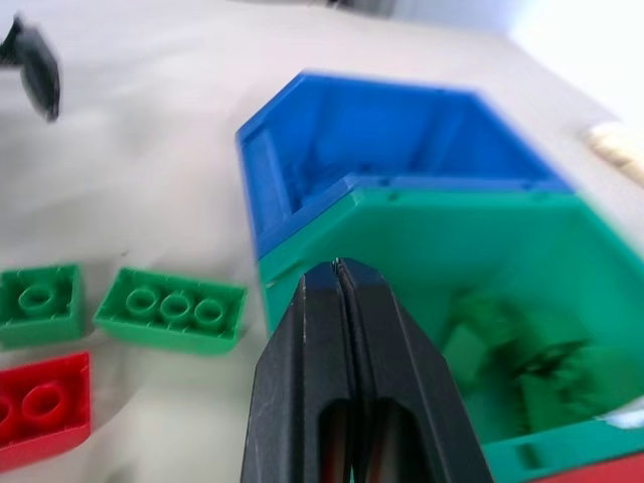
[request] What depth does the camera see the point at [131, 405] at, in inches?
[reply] 6.8 inches
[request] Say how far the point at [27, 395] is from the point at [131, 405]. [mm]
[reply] 41 millimeters
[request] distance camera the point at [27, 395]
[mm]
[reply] 142 millimeters
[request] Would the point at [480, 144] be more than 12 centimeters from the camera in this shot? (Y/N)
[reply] Y
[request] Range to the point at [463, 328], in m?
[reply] 0.207 meters
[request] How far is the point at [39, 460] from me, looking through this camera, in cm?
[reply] 15.0 centimeters
